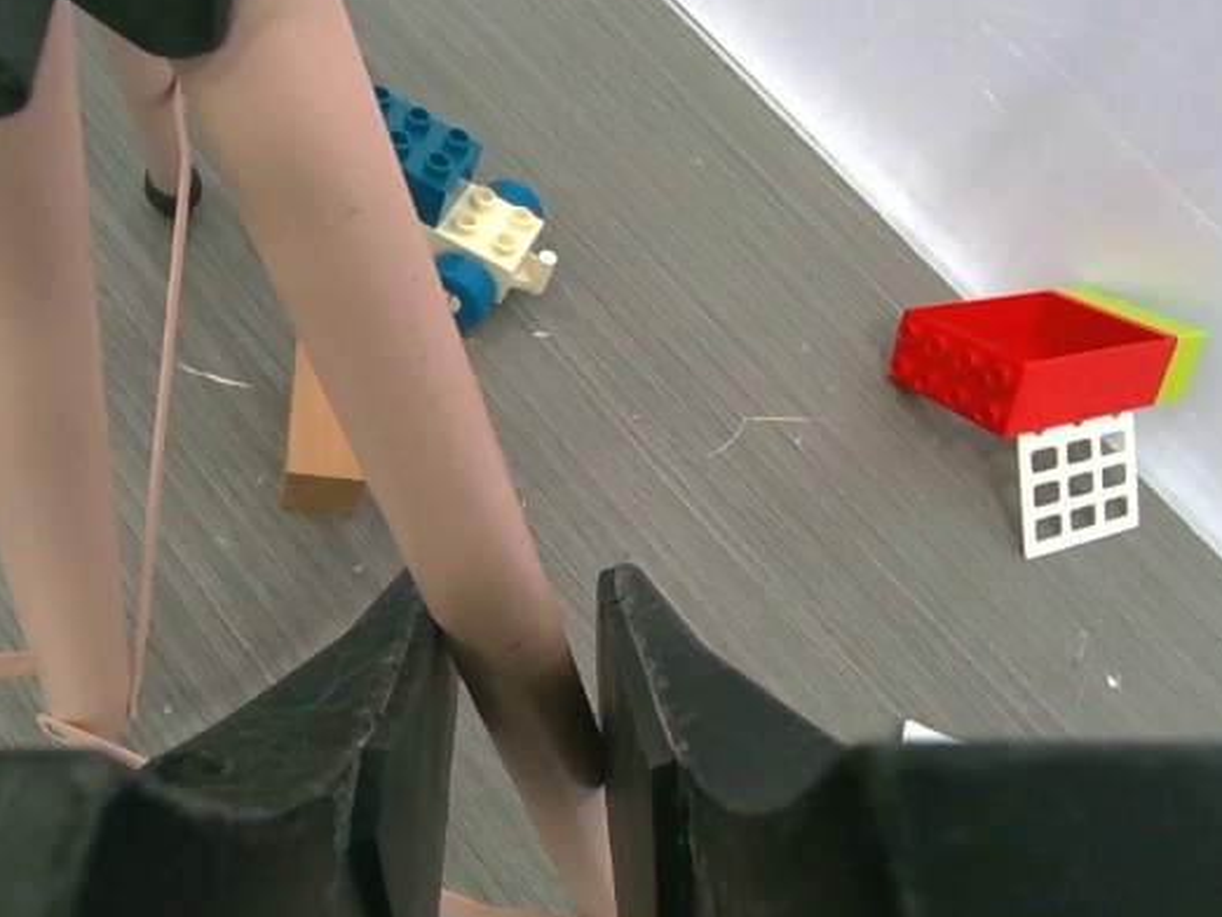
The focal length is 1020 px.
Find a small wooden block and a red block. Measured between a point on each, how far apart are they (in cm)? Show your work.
Small wooden block: at (320, 472), depth ≈ 30.6 cm
Red block: at (1037, 367), depth ≈ 38.3 cm
Gap in the image plane ≈ 25.8 cm
Depth gap = 38.3 - 30.6 = 7.7 cm
Total distance = sqrt(gap in the image plane^2 + depth gap^2) = sqrt(25.8^2 + 7.7^2) = 26.9 cm
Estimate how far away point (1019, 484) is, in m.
0.43
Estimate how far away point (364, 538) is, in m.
0.33
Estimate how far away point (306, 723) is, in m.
0.09
